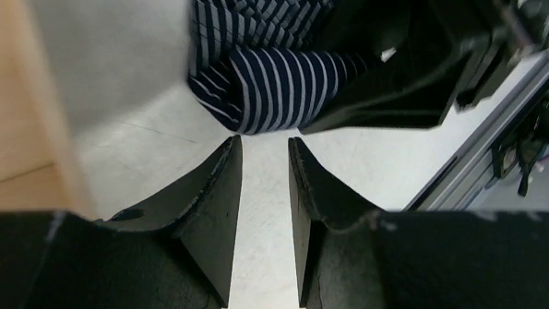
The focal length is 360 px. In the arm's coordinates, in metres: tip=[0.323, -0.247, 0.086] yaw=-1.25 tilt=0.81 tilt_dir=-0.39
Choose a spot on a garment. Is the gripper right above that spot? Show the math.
Garment: pixel (256, 74)
Going straight down, the gripper lands at: (231, 119)
Gap right in the image ≈ 0.012 m
Gap up in the image ≈ 0.022 m
Image right, in the arm's axes = (cos(yaw), sin(yaw)) = (cos(-1.25), sin(-1.25)) = (0.315, -0.949)
Image up, in the arm's axes = (-sin(yaw), cos(yaw)) = (0.949, 0.315)
Move = gap right · image right + gap up · image up = 0.012 · (0.315, -0.949) + 0.022 · (0.949, 0.315) = (0.025, -0.004) m
New position = tip + move = (0.323, -0.247) + (0.025, -0.004) = (0.348, -0.251) m
Distance to move = √(0.025² + (-0.004)²) = 0.025 m
Lined up (within 0.02 m)? 0.025 ≥ 0.02, so no
